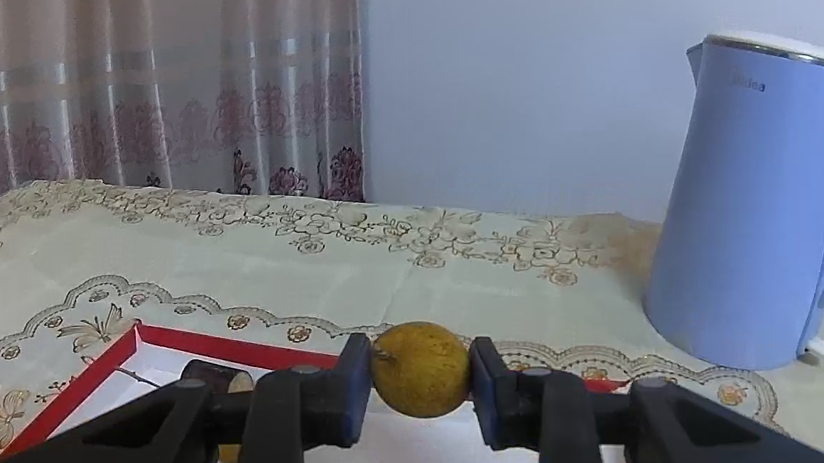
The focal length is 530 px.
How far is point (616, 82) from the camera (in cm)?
101.1
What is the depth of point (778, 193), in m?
0.290
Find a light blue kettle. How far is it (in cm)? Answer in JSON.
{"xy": [745, 278], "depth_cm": 31.4}
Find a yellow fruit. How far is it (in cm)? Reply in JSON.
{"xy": [418, 358], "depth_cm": 12.6}
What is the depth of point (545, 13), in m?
1.035
